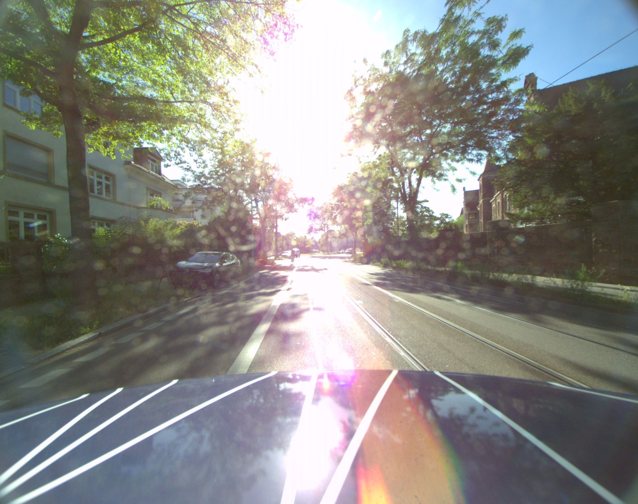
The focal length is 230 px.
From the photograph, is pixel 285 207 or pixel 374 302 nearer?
pixel 374 302

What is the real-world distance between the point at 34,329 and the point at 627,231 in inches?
625

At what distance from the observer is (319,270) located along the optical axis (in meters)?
18.5

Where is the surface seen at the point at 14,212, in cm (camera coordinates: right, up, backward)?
(-1416, 181, -1069)

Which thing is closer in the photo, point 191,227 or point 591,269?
point 591,269

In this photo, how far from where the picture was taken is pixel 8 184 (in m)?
10.4

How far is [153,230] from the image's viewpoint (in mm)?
17403

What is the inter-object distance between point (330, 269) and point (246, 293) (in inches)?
409

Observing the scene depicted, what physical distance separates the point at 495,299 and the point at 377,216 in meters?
35.1

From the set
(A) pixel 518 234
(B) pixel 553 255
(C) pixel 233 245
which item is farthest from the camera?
(C) pixel 233 245

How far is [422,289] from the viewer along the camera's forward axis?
9.73 meters

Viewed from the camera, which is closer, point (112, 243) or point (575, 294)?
point (575, 294)

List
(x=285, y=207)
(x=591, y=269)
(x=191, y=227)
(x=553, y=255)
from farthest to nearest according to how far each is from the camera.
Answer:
(x=285, y=207) > (x=191, y=227) > (x=553, y=255) > (x=591, y=269)

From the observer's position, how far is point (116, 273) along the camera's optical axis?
9854 millimetres

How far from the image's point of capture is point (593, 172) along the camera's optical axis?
11.2m

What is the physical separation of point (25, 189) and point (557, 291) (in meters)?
21.4

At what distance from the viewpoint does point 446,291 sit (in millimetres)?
9219

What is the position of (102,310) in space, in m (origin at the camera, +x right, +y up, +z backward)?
(-5.16, -1.39, -5.50)

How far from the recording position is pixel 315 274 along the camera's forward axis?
51.5 feet

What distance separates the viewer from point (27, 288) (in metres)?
6.82

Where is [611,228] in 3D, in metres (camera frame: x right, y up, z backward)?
(9.74, 0.80, -7.96)

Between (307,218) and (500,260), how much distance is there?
6292cm

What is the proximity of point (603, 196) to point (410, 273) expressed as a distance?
34.6 feet
